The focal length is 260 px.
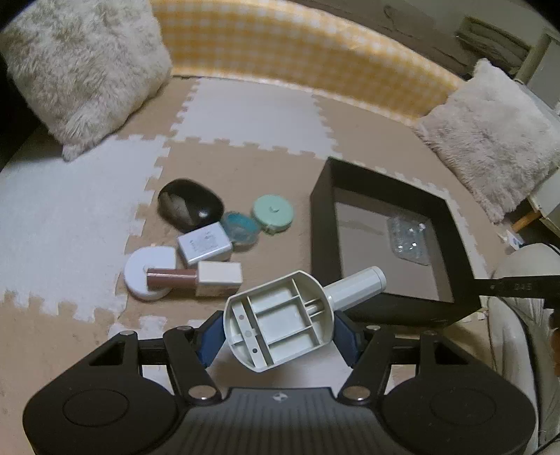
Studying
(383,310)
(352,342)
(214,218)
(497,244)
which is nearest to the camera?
(352,342)

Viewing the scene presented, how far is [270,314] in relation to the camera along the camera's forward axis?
150mm

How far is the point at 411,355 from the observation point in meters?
0.087

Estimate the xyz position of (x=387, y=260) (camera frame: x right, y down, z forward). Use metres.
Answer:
(0.142, 0.007, 0.320)

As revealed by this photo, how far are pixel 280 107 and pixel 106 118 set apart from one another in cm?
34.4

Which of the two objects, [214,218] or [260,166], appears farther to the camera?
[260,166]

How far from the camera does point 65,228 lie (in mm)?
232

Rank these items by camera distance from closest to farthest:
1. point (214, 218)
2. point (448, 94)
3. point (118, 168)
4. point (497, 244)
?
point (214, 218), point (118, 168), point (497, 244), point (448, 94)

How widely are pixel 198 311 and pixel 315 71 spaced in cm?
59.6

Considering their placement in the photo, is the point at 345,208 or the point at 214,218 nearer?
the point at 214,218

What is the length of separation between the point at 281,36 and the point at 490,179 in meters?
0.599

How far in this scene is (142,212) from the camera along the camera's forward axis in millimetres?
273

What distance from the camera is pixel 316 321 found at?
150mm

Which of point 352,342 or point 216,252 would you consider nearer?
point 352,342

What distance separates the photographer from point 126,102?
31.8 cm

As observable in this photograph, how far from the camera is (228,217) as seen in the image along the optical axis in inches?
10.61

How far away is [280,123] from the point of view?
17.63 inches

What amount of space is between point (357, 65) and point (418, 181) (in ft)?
1.043

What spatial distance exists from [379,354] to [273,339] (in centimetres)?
7.6

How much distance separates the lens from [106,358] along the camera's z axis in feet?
0.242

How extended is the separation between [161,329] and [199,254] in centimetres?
8.0

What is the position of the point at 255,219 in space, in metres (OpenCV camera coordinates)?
(-0.027, -0.042, 0.299)

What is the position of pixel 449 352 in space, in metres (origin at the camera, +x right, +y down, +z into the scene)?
(0.061, 0.035, 0.074)
